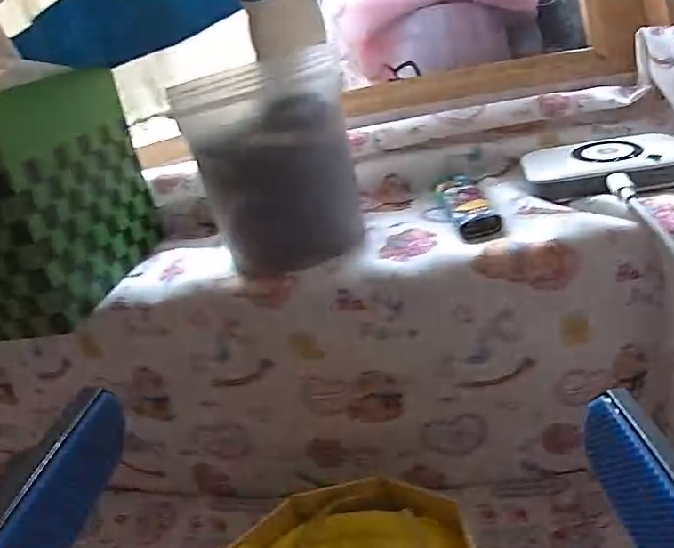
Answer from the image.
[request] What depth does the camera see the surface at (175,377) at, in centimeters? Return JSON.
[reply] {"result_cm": 29.2}
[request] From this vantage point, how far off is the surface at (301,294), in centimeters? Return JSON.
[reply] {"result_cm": 25.5}
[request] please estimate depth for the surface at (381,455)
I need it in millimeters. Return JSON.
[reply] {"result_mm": 295}
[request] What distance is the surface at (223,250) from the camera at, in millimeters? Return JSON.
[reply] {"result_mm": 321}
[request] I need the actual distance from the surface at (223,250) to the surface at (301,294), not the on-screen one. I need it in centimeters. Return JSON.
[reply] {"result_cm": 8.6}
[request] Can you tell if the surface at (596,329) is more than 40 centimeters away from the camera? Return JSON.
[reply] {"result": false}
